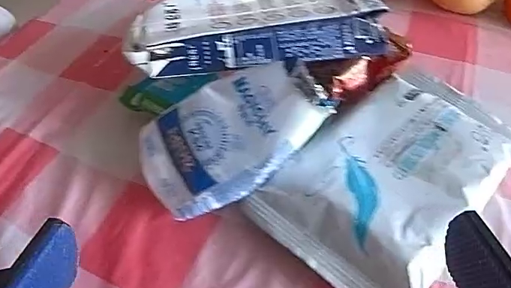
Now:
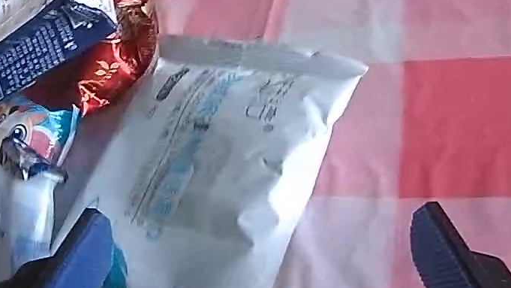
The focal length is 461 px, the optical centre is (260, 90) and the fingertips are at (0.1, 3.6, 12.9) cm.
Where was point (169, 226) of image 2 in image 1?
[411, 175]
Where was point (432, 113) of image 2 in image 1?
out of view
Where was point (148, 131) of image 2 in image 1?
[397, 114]
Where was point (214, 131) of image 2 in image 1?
[451, 135]
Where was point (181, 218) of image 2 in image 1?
[422, 174]
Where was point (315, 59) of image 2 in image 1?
[504, 125]
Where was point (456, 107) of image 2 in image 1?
out of view
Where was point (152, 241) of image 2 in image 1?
[398, 179]
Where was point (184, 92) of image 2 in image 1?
[427, 103]
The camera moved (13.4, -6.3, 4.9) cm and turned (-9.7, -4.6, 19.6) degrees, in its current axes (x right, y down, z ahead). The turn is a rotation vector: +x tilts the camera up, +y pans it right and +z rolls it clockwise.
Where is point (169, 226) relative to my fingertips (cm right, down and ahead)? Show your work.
In image 1: (411, 175)
Lens distortion: too large to triangulate
Estimated depth ≈ 14.3 cm
Right of the camera ≈ -3.0 cm
Down from the camera ≈ 4.4 cm
From the fingertips = (right, down, depth) − fingertips = (-3.0, 4.4, 14.3) − (0.1, 3.6, 12.9) = (-3.1, 0.8, 1.4) cm
Between the fingers? maybe
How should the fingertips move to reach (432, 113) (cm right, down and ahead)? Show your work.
In image 1: out of view, so can't triangulate
Estimated depth ≈ 15.6 cm
Right of the camera ≈ 6.1 cm
Down from the camera ≈ 0.8 cm
From the fingertips = (right, down, depth) − fingertips = (6.1, 0.8, 15.6) − (0.1, 3.6, 12.9) = (6.0, -2.8, 2.7) cm
Between the fingers? no
